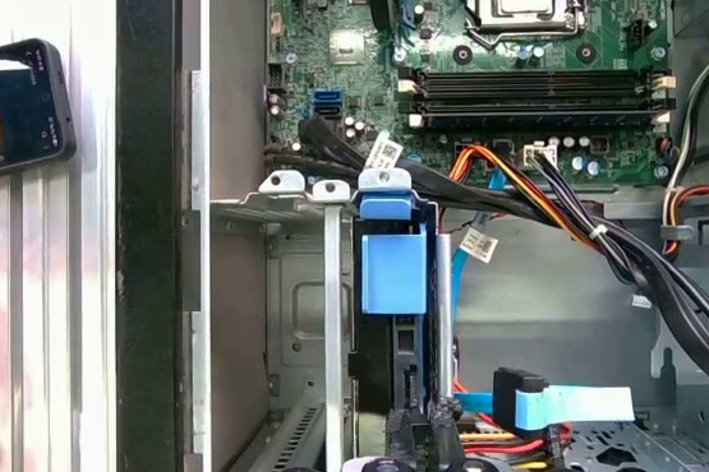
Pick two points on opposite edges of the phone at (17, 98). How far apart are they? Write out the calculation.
True size ≈ 8.0 cm
Edge pixels: (8, 44), (29, 166)
Size in the image = sqrt((29 - 8)^2 + (166 - 44)^2) = 124 px
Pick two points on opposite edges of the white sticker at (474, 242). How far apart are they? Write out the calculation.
True size ≈ 1.8 cm
Edge pixels: (463, 237), (493, 252)
Size in the image = sqrt((493 - 463)^2 + (252 - 237)^2) = 34 px
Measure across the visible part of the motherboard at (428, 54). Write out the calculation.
True size ≈ 24.2 cm
Edge pixels: (270, 54), (667, 54)
Size in the image = 667 - 270 = 397 px
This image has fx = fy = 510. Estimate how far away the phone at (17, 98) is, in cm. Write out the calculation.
Depth = focal length * true size / size in the image = 510 * 8.0 / 124 = 32.9 cm
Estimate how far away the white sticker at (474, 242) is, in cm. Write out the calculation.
Depth = focal length * true size / size in the image = 510 * 1.8 / 34 = 27.0 cm
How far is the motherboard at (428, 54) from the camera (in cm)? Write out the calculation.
Depth = focal length * true size / size in the image = 510 * 24.2 / 397 = 31.1 cm
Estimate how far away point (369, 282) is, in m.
0.167
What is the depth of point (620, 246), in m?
0.249
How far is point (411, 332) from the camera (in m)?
0.172
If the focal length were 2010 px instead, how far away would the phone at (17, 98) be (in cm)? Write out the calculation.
Depth = focal length * true size / size in the image = 2010 * 8.0 / 124 = 129.7 cm
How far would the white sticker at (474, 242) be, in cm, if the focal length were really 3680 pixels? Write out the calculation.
Depth = focal length * true size / size in the image = 3680 * 1.8 / 34 = 194.8 cm
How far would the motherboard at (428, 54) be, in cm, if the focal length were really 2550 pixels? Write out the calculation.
Depth = focal length * true size / size in the image = 2550 * 24.2 / 397 = 155.4 cm
